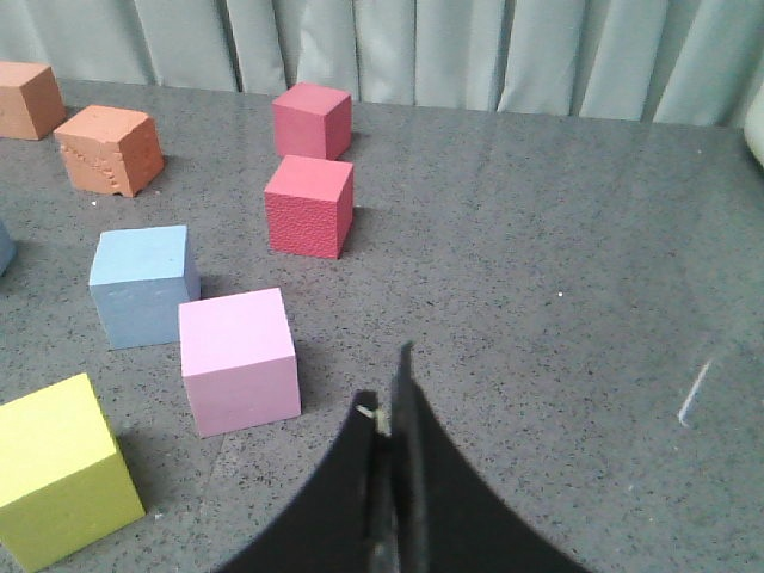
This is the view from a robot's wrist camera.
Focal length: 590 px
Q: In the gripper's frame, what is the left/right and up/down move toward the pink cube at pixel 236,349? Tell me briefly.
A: Shift 3.4 inches left and 3.5 inches down.
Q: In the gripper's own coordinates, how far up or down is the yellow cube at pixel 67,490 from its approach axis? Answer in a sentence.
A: In the wrist view, the vertical jog that puts the tool tip in line with the yellow cube at pixel 67,490 is 4.9 inches down.
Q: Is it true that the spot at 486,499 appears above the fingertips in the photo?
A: No.
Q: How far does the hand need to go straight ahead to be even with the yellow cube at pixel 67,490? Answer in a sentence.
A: The along-axis distance from the fingertips to the yellow cube at pixel 67,490 works out to 5.0 inches.
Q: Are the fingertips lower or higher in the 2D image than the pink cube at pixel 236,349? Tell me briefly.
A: In the 2D image, the fingertips appear lower than the pink cube at pixel 236,349.
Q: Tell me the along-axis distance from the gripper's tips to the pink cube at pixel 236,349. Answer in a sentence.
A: Counting only the direction the gripper points, the pink cube at pixel 236,349 is ahead of the jaw tips by 8.0 inches.
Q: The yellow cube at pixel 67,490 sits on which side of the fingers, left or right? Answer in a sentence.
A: Compared with the jaws, the yellow cube at pixel 67,490 is off to the left.
